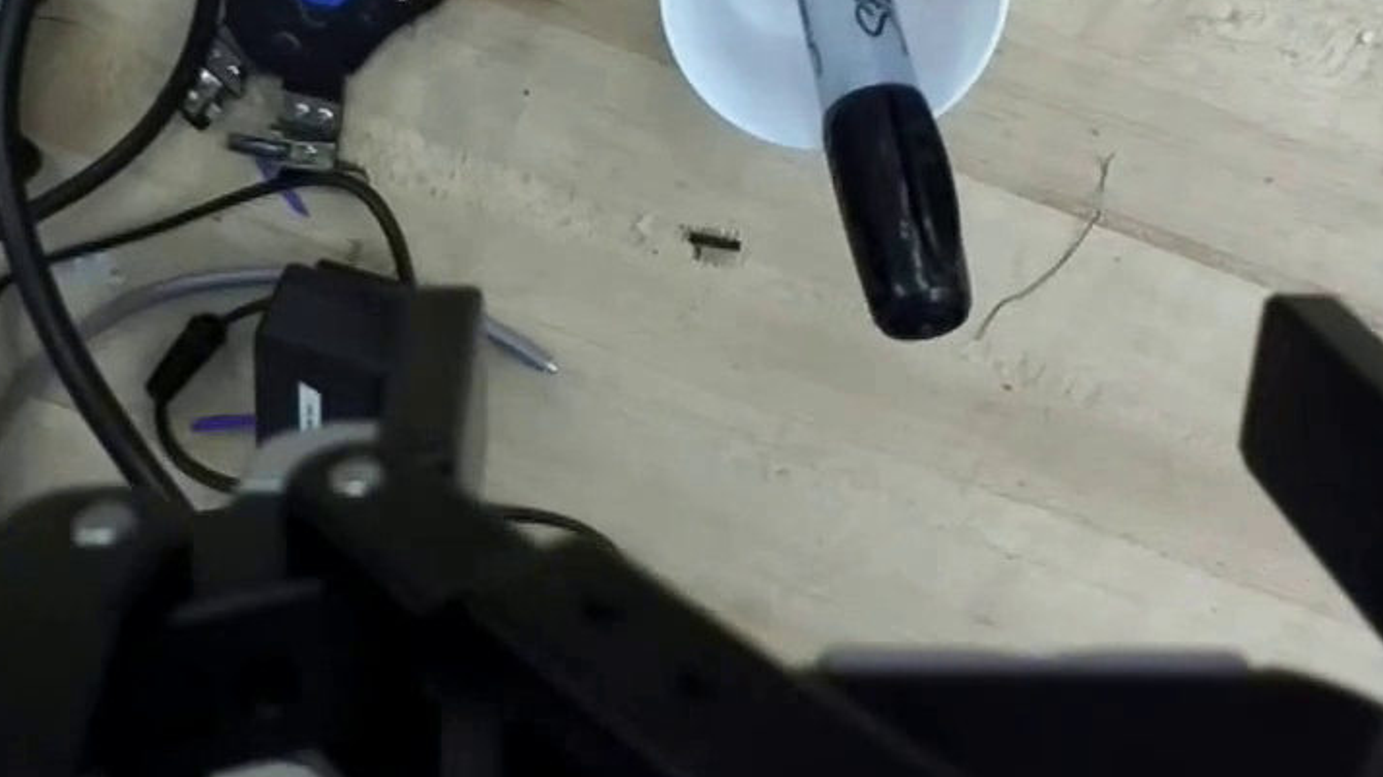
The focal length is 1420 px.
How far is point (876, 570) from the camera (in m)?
0.448
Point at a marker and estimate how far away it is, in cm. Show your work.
Location: (884, 150)
Edges: (820, 93), (912, 70)
Apparent size = √((912 - 820)² + (93 - 70)²) = 95 px
Real size ≈ 1.9 cm
Distance from the camera = focal length × real size / apparent size = 1420 × 1.9 / 95 = 28.4 cm
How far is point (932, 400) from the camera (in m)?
0.422
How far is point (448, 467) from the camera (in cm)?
12.3
